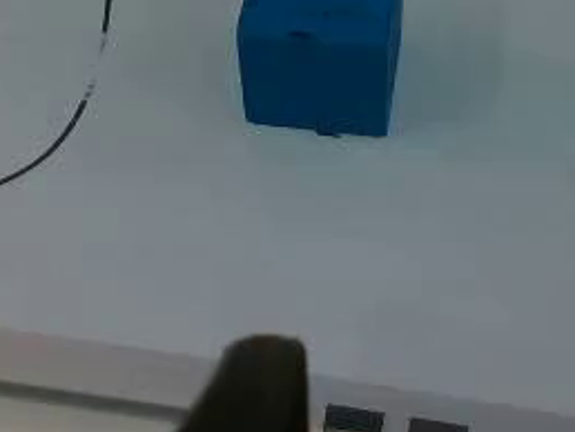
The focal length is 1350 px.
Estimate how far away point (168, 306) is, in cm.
42.7
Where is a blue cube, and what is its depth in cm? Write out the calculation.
Location: (319, 32)
Edges: (237, 24), (399, 40)
Apparent size = √((399 - 237)² + (40 - 24)²) = 163 px
True size ≈ 5.2 cm
Depth = focal length × true size / apparent size = 1350 × 5.2 / 163 = 43.1 cm
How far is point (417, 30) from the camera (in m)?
0.500
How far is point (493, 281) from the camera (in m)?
0.430
